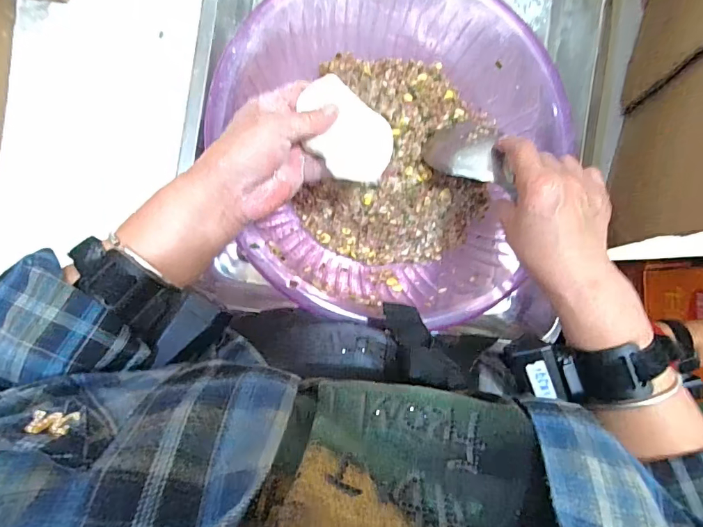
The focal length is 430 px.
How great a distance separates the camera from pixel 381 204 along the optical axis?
424 millimetres

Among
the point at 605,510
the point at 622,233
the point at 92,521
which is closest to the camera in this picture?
the point at 92,521

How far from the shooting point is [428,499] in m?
0.16

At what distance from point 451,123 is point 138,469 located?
0.40m

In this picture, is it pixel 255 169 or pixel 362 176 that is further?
pixel 362 176

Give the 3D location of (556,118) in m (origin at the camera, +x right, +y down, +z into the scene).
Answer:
(0.187, -0.133, 0.387)

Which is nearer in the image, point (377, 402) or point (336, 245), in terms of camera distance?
point (377, 402)

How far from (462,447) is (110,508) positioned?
0.12 m

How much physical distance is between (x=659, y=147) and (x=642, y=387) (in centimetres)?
25.1

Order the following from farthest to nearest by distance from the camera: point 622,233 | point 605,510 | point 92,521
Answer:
1. point 622,233
2. point 605,510
3. point 92,521

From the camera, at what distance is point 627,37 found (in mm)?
520

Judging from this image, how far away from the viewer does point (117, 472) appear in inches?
5.32

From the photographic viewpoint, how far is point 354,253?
1.511 ft

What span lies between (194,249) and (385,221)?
20.2 cm

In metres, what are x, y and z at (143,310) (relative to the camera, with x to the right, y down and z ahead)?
(-0.131, 0.029, 0.272)

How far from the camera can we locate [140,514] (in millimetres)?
129

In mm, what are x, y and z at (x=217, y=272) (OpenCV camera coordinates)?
(-133, 8, 429)

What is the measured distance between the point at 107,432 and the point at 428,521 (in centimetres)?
11.6

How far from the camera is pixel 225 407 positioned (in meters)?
0.17

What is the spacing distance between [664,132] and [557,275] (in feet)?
0.71

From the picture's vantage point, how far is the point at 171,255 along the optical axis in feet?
0.94

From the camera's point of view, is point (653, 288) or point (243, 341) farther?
point (653, 288)

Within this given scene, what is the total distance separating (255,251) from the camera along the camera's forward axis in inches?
13.29
